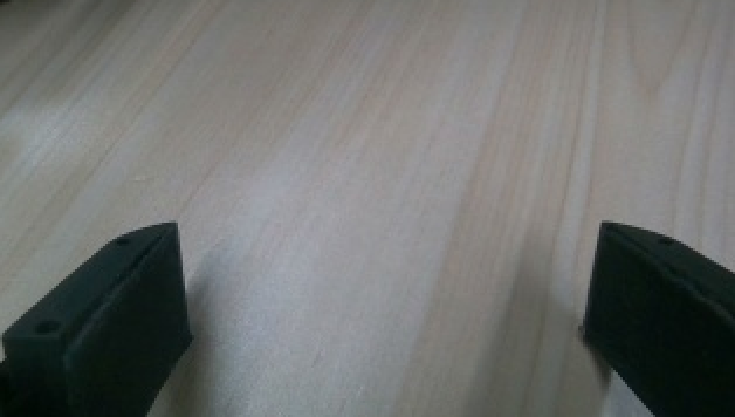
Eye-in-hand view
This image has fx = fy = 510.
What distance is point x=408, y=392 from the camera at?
Roughly 0.098 m from the viewpoint.
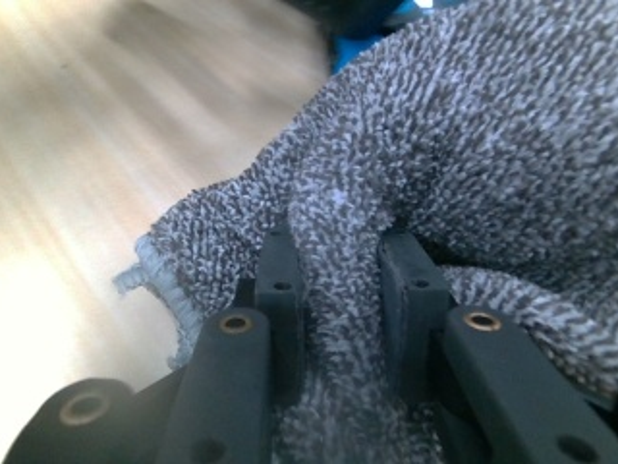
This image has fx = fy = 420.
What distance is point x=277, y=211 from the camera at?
Roughly 0.102 m from the viewpoint.
